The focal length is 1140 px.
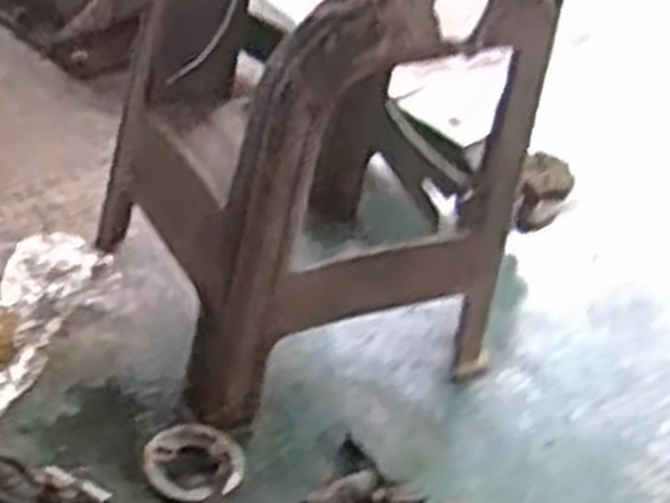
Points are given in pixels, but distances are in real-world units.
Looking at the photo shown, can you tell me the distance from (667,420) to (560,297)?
11.87 inches

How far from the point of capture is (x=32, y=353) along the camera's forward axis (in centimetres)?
157.5

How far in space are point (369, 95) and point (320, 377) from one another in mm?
479

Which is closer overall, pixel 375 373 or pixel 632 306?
pixel 375 373

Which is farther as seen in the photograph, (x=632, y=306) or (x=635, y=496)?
(x=632, y=306)

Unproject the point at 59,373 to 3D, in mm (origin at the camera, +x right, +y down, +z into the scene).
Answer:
(-385, 170, 1561)

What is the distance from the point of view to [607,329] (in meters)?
1.874

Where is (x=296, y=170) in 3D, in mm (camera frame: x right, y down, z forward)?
(-47, -94, 1350)

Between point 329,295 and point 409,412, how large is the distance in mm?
248

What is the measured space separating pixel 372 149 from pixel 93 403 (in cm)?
65.3

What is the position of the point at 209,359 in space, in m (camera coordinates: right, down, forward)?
(-0.163, 0.139, 1.463)

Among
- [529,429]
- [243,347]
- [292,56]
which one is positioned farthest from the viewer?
[529,429]

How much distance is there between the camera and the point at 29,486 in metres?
1.372

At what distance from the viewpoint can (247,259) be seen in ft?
4.484

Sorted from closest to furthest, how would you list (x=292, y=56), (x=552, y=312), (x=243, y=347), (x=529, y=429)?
(x=292, y=56) < (x=243, y=347) < (x=529, y=429) < (x=552, y=312)

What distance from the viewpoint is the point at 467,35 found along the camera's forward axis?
4.456 feet

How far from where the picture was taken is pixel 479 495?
1512 mm

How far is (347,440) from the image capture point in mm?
1555

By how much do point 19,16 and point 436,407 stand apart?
1272 millimetres

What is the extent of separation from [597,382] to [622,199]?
20.85 inches

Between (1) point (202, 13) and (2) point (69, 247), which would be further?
(2) point (69, 247)

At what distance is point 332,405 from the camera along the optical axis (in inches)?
63.50

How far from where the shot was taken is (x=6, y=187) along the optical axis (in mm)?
1878
